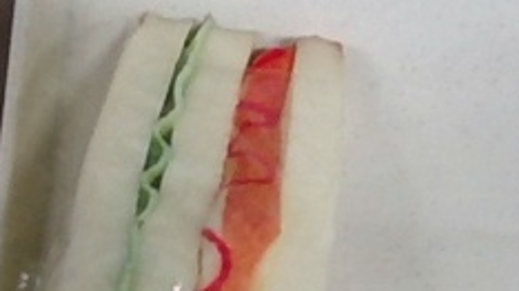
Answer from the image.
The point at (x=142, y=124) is 2.0 in above the work surface.
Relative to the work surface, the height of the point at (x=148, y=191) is 2.5 in.
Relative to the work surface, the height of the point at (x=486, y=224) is 0.0 in.
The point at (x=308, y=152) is 2.0 in above the work surface.
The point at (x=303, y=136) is 1.9 in above the work surface.
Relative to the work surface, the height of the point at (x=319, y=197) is 2.3 in.
